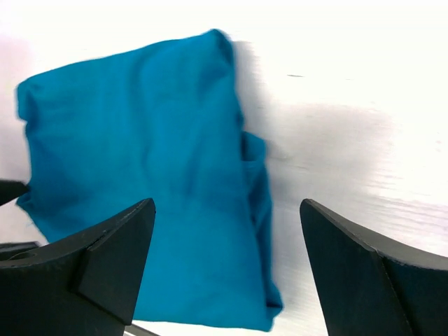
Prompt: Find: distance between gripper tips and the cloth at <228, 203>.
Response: approximately 0.065 meters

